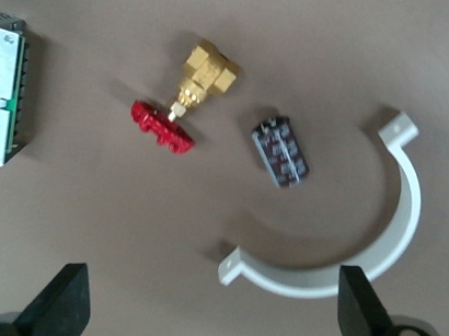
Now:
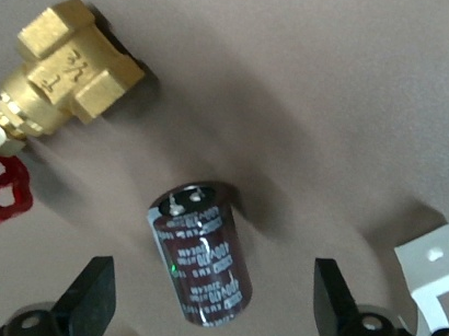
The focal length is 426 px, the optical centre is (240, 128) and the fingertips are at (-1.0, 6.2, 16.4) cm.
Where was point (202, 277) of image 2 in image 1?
[285, 160]
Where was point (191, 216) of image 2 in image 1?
[275, 130]
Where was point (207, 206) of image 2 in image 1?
[281, 124]
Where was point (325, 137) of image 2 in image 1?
[330, 81]
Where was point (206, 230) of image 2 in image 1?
[283, 136]
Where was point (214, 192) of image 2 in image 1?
[281, 119]
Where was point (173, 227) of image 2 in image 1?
[267, 137]
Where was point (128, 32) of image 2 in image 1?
[226, 49]
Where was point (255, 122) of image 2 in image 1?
[294, 80]
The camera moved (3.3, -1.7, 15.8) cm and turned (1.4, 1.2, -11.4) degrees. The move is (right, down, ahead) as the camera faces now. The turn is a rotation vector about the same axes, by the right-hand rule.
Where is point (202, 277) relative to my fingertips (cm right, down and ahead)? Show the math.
Match in image 1: (285, 160)
Lens distortion: small
Without the rotation = (285, 160) rotated by (-1.4, -1.2, 11.4) degrees = (268, 178)
Disparity in y = 178 − 277 = -99 px
Pixels from centre = 178 − 128 = 50 px
Depth = (focal length × move down − pixels from centre × move ahead) / disparity = (426 × (-1.7) − 50 × 15.8) / (-99) = (-724.2 − 790) / (-99) = -1514.2 / (-99) = 15.3 cm
Right of the camera = (x − centre x) × depth / focal length = (202 − 240) × 15.3 / 426 = -1.4 cm
Down from the camera = (y − centre y) × depth / focal length = (277 − 128) × 15.3 / 426 = 5.4 cm
From the fingertips = (right, down, depth) − fingertips = (-1.4, 5.4, 15.3) − (-1.0, 6.2, 16.4) = (-0.4, -0.8, -1.1) cm
Is that point where the fingertips would close? yes
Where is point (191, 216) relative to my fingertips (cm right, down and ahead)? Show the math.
Match in image 1: (275, 130)
Lens distortion: small
Without the rotation = (275, 130) rotated by (-1.4, -1.2, 11.4) degrees = (264, 146)
Disparity in x = 264 − 191 = 73 px
Pixels from centre = 264 − 240 = 24 px
Depth = (focal length × move right − pixels from centre × move ahead) / disparity = (426 × 3.3 − 24 × 15.8) / 73 = (1405.8 − 379.2) / 73 = 1026.6 / 73 = 14.1 cm
Right of the camera = (x − centre x) × depth / focal length = (191 − 240) × 14.1 / 426 = -1.6 cm
Down from the camera = (y − centre y) × depth / focal length = (216 − 128) × 14.1 / 426 = 2.9 cm
From the fingertips = (right, down, depth) − fingertips = (-1.6, 2.9, 14.1) − (-1.0, 6.2, 16.4) = (-0.6, -3.3, -2.3) cm
Is that point where the fingertips would close? no
